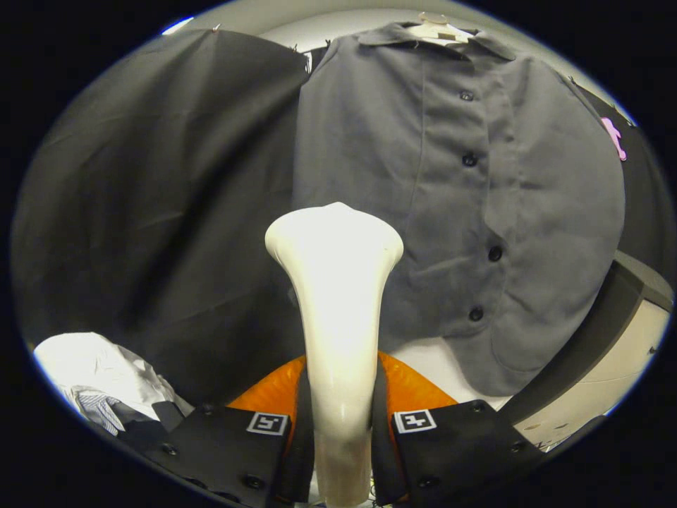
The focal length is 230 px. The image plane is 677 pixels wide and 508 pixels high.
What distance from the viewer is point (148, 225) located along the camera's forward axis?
501 millimetres

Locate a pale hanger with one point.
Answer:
[433, 29]

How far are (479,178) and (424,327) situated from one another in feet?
0.687

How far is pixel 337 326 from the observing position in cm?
11.5

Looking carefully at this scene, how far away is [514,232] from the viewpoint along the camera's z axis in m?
0.187

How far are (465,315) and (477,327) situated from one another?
0.95 inches

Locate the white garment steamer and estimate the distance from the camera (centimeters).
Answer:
[338,296], 12.1 centimeters

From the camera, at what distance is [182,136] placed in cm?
50.1

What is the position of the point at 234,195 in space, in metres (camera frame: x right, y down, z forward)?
(-0.363, -0.239, 0.728)

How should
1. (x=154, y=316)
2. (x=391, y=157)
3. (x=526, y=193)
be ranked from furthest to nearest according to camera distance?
(x=154, y=316)
(x=391, y=157)
(x=526, y=193)

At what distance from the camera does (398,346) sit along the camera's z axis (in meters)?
0.286

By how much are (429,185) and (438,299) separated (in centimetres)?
14.6

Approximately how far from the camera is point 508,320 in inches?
7.77

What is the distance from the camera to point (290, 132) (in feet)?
3.014

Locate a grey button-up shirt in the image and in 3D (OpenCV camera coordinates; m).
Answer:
(450, 204), at (0.118, -0.061, 0.219)

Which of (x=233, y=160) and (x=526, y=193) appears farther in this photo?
(x=233, y=160)

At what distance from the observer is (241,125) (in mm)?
688

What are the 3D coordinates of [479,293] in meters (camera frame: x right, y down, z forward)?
(0.152, 0.047, 0.213)

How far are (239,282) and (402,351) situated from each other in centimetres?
68.3

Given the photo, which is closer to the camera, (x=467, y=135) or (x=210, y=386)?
(x=467, y=135)
